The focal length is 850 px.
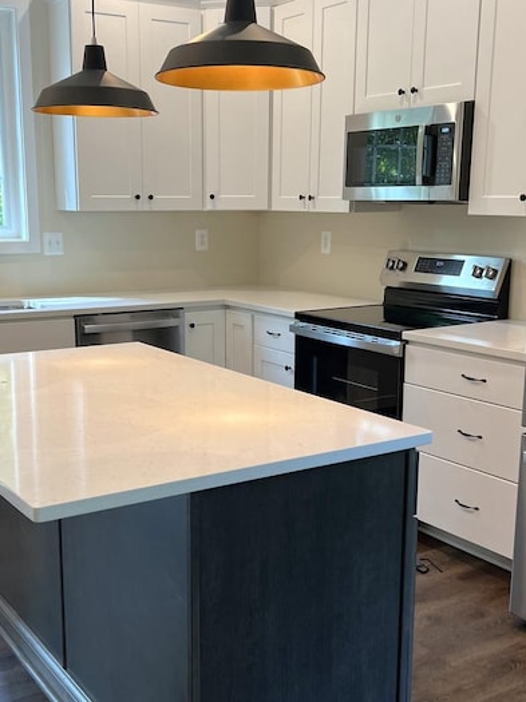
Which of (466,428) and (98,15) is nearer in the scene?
(466,428)

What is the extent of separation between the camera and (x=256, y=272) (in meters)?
5.37

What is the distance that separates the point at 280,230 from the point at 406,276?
1.23 m

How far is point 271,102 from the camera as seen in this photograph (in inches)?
180

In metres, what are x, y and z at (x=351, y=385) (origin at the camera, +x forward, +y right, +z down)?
(3.73, 0.38, 0.15)

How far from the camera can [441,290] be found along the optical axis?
3945 mm

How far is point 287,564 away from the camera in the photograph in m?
1.81

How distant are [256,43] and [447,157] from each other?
1.88m

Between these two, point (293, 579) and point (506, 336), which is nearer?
point (293, 579)

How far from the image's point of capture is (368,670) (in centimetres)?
199

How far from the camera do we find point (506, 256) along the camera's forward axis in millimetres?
3700

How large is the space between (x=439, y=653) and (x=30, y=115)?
3.30 metres

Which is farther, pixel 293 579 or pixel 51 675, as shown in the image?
pixel 51 675

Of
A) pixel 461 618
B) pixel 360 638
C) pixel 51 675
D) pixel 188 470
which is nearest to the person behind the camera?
pixel 188 470

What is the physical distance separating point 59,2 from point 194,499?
3.40m

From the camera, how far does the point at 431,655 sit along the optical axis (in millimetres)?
2657

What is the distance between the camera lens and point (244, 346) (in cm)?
445

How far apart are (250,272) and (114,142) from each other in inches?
52.7

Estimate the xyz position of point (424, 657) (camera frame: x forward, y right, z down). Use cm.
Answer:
(265, 51, 96)

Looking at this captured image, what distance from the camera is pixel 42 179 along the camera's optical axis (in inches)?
177

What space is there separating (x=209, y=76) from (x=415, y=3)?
192 centimetres

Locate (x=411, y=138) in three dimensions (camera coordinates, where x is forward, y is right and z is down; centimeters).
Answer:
(366, 63, -90)

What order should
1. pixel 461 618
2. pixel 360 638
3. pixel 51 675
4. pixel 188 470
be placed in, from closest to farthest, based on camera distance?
pixel 188 470
pixel 360 638
pixel 51 675
pixel 461 618
